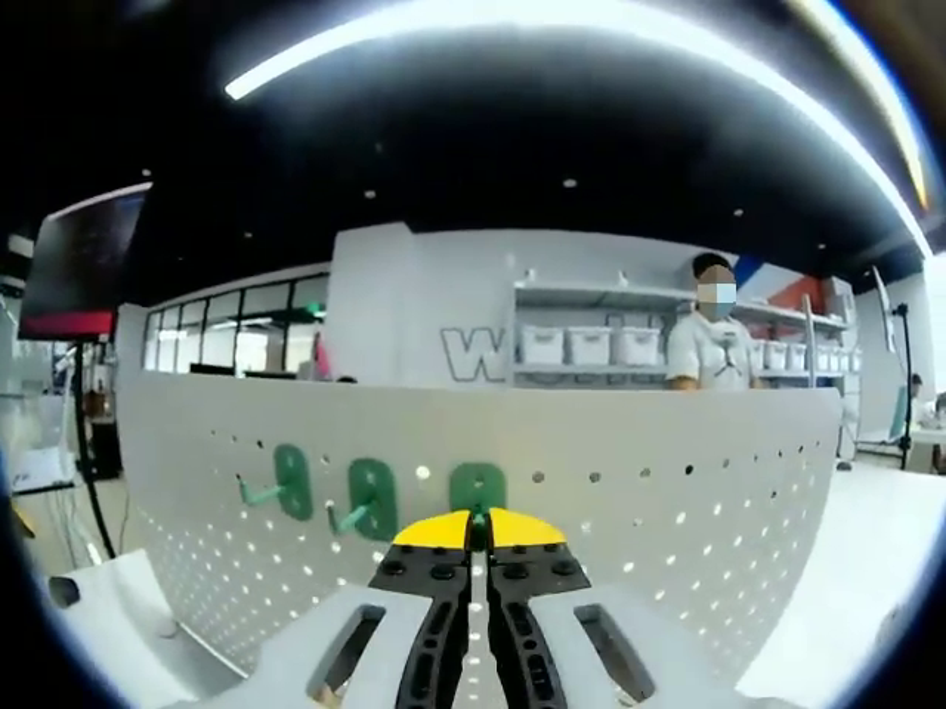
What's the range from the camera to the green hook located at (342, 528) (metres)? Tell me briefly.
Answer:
Close to 0.129m.
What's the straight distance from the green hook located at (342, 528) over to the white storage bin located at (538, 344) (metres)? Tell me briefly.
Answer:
They're about 1.948m apart.
